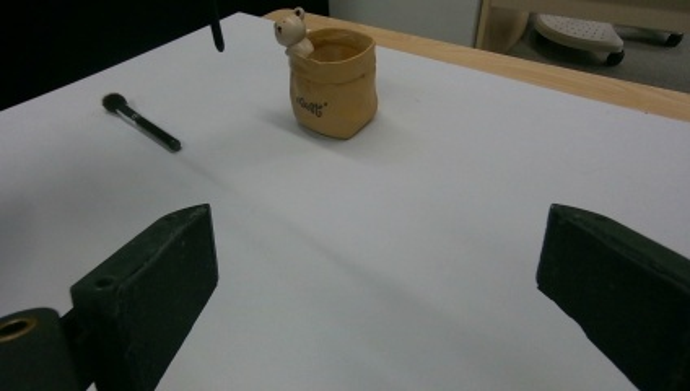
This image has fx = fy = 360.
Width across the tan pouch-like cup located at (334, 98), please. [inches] 3.0 inches
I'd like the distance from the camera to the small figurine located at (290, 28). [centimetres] 28.7 centimetres
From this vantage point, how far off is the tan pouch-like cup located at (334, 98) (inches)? 12.0 inches
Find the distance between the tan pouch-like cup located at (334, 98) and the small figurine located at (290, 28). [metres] 0.066 metres
